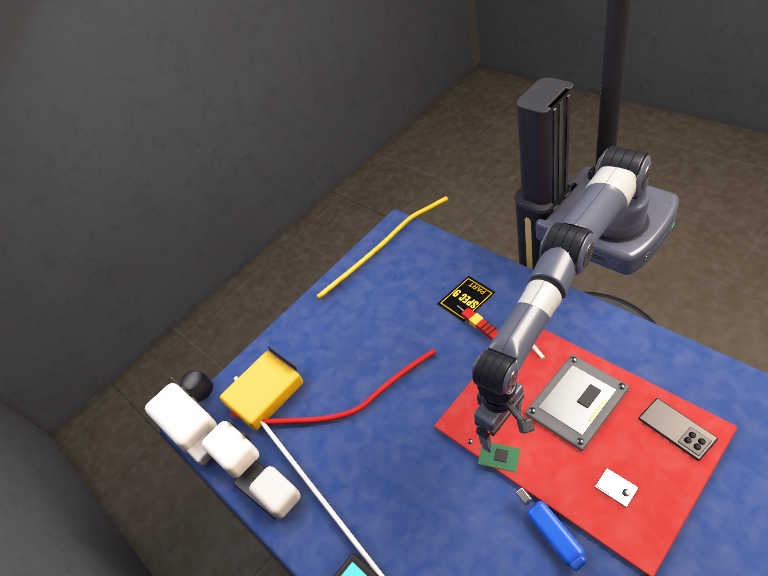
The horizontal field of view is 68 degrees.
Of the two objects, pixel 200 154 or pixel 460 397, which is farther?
pixel 200 154

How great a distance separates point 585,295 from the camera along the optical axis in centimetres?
161.1

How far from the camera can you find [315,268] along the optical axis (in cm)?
306.5

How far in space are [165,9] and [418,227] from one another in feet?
4.656

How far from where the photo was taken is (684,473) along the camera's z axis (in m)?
1.243

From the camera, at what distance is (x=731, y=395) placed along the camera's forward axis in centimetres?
134.3

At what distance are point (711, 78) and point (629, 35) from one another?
484 mm

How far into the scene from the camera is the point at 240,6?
255.8 centimetres

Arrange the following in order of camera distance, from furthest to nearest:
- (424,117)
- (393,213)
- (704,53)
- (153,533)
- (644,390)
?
(424,117), (704,53), (153,533), (393,213), (644,390)

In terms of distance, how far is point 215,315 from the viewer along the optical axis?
3.003 metres

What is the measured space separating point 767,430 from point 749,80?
2.299 meters

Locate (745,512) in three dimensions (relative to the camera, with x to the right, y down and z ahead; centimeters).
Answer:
(74.4, 46.2, 118.2)

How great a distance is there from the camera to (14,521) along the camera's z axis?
4.999 ft

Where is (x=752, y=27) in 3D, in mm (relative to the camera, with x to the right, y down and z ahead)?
(1729, -1223, 2694)

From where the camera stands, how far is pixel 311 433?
1519 millimetres

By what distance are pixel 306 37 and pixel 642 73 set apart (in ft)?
6.133

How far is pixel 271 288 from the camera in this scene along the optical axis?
9.976 ft

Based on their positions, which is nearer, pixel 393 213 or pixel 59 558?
pixel 59 558

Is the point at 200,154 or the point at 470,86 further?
the point at 470,86

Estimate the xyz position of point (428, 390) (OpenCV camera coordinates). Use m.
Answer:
(0.118, 0.272, 1.526)

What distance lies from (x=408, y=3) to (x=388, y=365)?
8.256 feet

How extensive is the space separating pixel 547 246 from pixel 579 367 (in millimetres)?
409

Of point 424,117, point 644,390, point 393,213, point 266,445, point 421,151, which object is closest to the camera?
point 644,390
